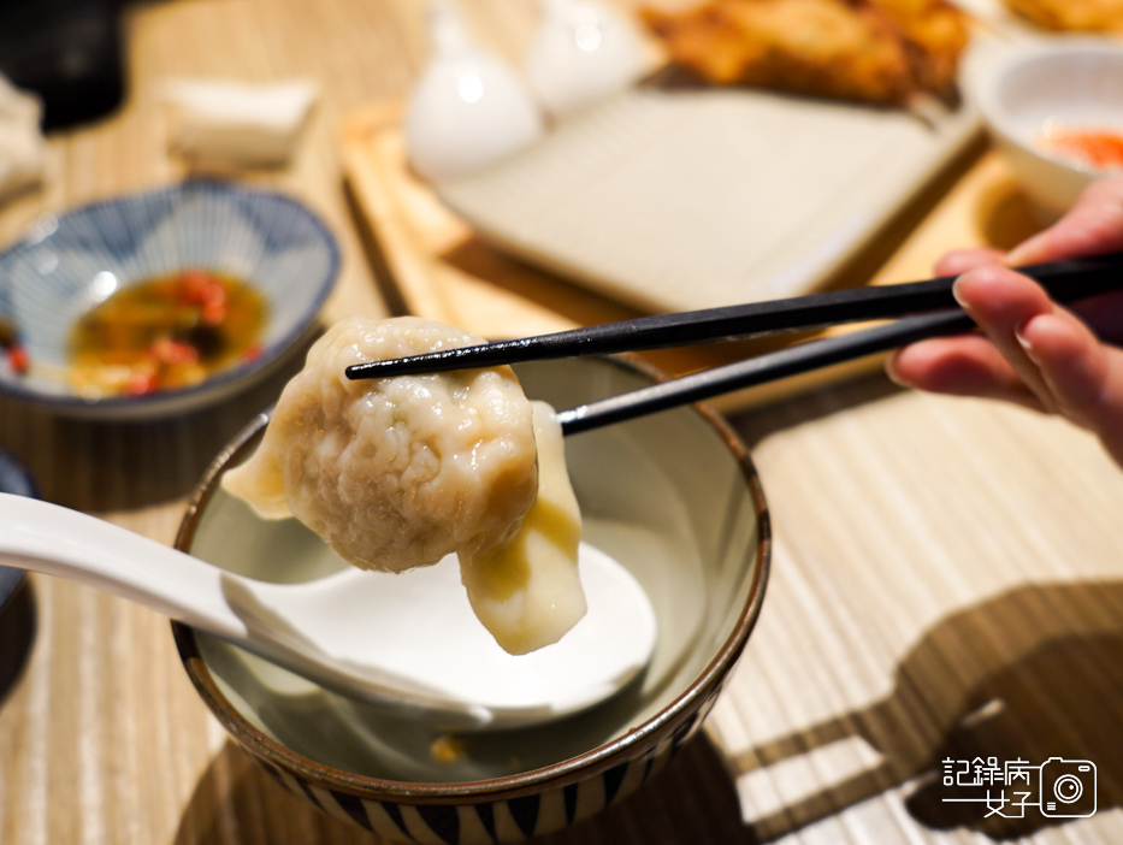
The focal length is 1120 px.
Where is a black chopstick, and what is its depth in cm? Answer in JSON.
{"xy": [763, 370], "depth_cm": 22.8}
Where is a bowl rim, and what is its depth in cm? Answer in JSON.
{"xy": [518, 779], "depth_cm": 17.9}
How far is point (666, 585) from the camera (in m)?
0.249
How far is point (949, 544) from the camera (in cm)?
28.3
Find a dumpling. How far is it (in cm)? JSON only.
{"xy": [426, 477], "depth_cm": 19.0}
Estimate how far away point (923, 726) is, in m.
0.246
